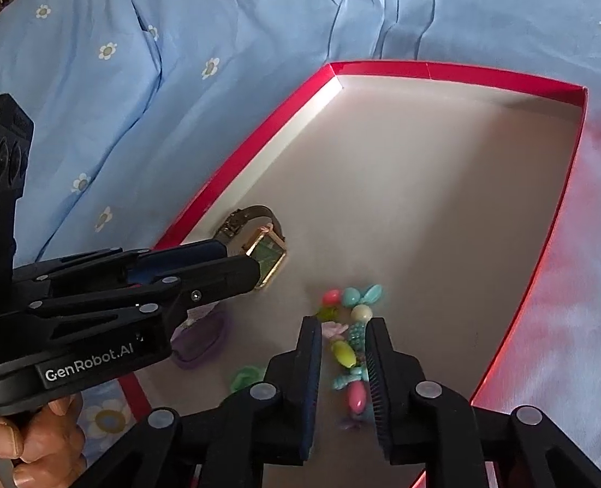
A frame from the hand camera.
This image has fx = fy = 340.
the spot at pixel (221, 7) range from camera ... 46.5 cm.
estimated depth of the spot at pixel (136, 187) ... 41.3 cm.
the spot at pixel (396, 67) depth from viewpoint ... 22.0 cm.
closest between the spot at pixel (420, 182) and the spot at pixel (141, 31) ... The spot at pixel (420, 182).
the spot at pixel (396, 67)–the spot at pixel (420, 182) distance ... 10.7 cm.
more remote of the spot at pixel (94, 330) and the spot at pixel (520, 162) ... The spot at pixel (520, 162).
